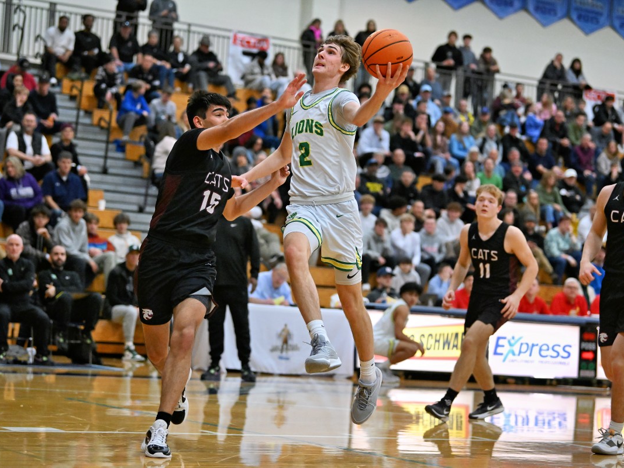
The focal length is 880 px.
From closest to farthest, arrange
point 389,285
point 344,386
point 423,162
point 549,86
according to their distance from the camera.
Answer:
point 344,386, point 389,285, point 423,162, point 549,86

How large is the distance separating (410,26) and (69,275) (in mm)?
17183

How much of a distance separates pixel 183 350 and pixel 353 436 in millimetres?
1680

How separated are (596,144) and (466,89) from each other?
381 centimetres

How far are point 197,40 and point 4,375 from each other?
48.9 ft

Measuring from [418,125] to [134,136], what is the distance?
6.46 m

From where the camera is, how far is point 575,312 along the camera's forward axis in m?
14.9

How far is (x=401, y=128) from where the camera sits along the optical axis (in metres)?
19.7

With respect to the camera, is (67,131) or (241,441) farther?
(67,131)

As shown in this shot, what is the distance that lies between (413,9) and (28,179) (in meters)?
16.4

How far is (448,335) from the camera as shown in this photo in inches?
509

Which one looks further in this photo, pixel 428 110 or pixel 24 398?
pixel 428 110

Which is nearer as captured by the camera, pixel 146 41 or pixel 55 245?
pixel 55 245

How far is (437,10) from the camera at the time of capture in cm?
2726

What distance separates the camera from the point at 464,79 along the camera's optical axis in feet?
79.4

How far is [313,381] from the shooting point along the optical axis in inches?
475

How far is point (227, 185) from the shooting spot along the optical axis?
219 inches

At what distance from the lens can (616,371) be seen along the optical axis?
6.27 meters

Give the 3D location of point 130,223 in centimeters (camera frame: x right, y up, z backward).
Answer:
(-323, 18, -1558)

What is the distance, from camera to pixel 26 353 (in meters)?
11.6

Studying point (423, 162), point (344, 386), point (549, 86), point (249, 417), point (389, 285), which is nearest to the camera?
point (249, 417)

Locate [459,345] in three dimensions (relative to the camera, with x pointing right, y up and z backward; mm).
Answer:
(2175, -1644, -12966)

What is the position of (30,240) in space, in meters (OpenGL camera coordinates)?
(-4.17, -0.10, -12.99)
